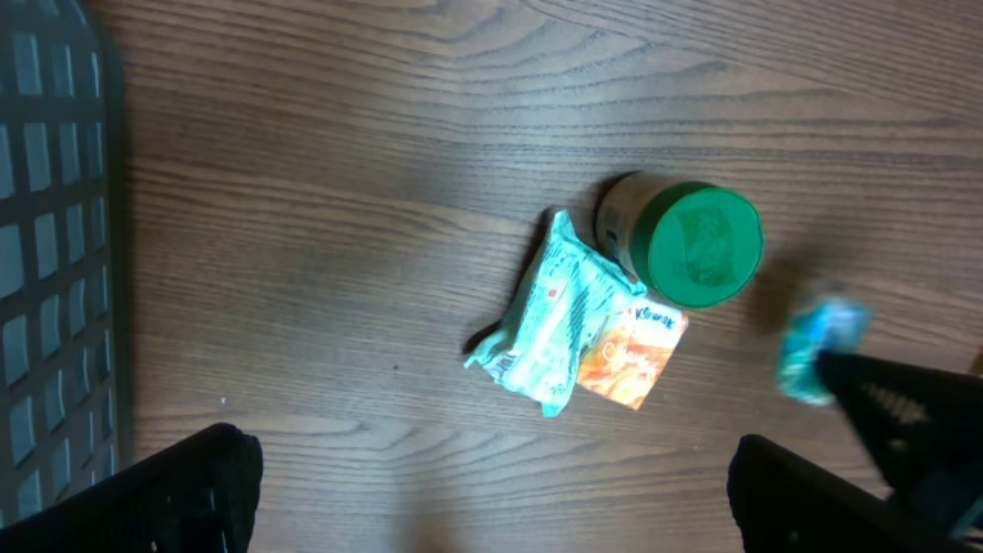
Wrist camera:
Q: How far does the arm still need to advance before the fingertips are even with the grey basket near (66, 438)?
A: 10.5 cm ahead.
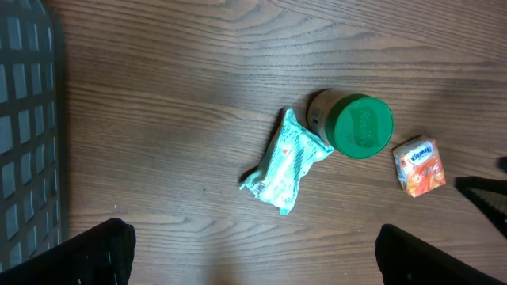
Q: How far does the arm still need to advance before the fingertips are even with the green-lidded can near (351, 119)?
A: 16.8 cm ahead.
